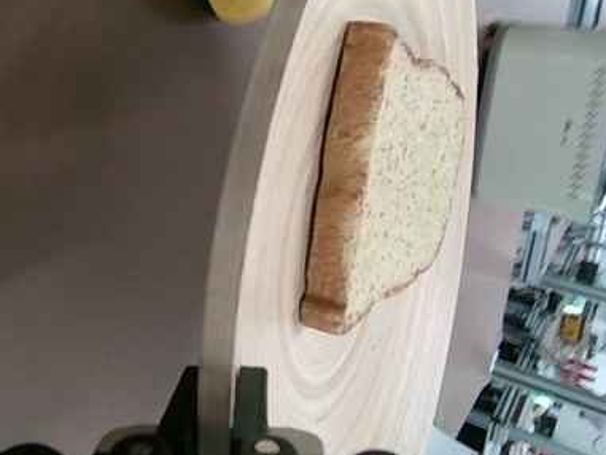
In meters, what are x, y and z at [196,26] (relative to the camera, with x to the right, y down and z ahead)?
(-0.055, -0.104, 0.310)

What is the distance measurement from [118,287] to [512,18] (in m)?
0.83

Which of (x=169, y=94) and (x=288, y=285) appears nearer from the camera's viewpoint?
(x=288, y=285)

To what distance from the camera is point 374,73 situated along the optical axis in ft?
0.70

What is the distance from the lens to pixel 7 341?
0.25 metres

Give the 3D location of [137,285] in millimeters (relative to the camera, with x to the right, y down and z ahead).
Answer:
(-88, 30, 322)

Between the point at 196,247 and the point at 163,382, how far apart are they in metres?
0.08

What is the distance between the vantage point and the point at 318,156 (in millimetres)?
221

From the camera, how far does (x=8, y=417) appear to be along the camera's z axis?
10.48 inches

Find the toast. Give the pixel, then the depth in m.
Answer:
(390, 178), 0.242 m

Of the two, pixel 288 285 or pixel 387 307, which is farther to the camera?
pixel 387 307

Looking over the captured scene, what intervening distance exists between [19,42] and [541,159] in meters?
0.75

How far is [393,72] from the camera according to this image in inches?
8.67

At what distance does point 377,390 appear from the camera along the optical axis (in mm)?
312

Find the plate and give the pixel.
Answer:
(271, 204)

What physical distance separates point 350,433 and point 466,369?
1.11m

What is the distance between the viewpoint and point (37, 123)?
9.45 inches

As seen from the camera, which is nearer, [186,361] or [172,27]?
[172,27]

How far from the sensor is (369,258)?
241 millimetres
